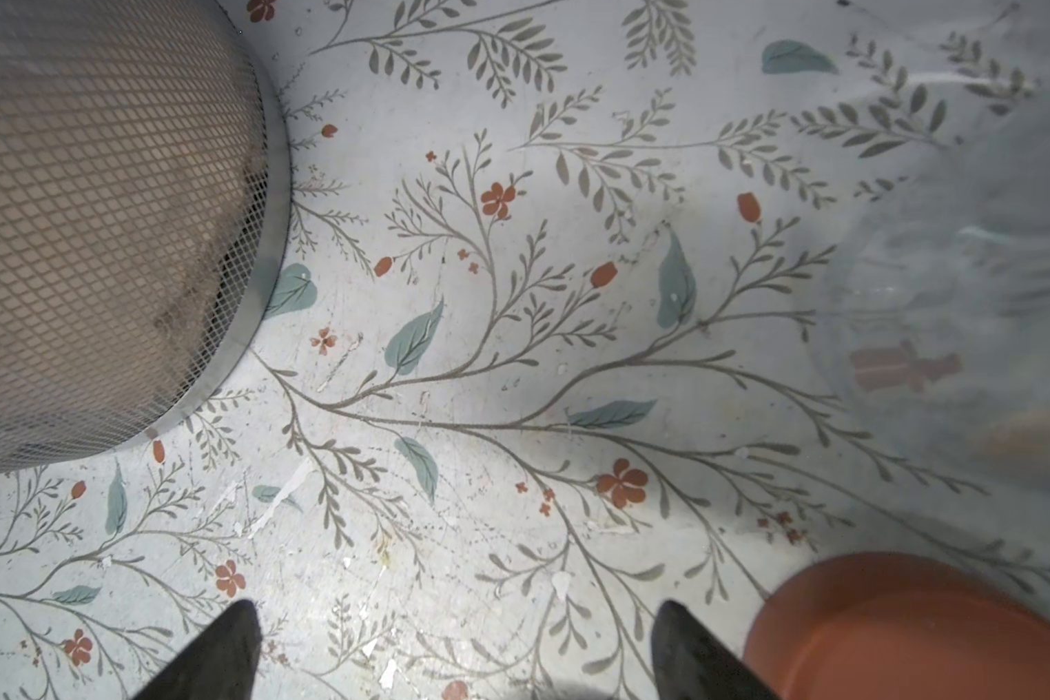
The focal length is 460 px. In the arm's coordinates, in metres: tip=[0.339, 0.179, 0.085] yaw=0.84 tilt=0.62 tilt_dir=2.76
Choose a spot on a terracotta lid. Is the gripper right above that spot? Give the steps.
Terracotta lid: at (951, 692)
Where the gripper would land: (512, 540)
Offset right in the image ~ 0.116 m
Offset up in the image ~ -0.025 m
Image right, in the arm's axes = (cos(yaw), sin(yaw)) = (cos(0.84), sin(0.84)) = (0.667, 0.745)
Image up, in the arm's axes = (-sin(yaw), cos(yaw)) = (-0.745, 0.667)
Move = offset right * image right + offset up * image up = 0.116 * (0.667, 0.745) + (-0.025) * (-0.745, 0.667) = (0.096, 0.070) m
Goal = tip + move = (0.339, 0.179) + (0.096, 0.070) = (0.435, 0.249) m
Distance to move = sqrt(0.096**2 + 0.070**2) = 0.119 m
Lined up (within 0.02 m)? 0.119 >= 0.02, so no
